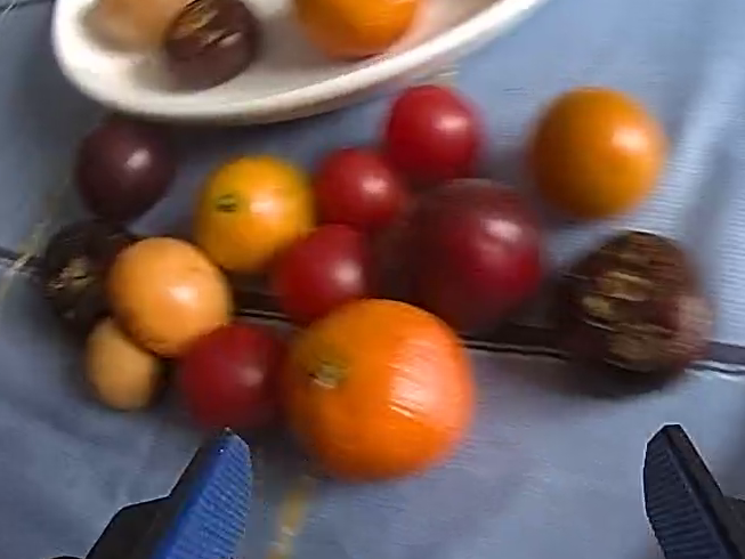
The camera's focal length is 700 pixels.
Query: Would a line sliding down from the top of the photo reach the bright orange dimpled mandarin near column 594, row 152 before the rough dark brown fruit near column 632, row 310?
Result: Yes.
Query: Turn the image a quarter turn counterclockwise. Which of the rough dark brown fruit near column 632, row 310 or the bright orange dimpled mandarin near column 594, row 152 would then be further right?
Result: The rough dark brown fruit.
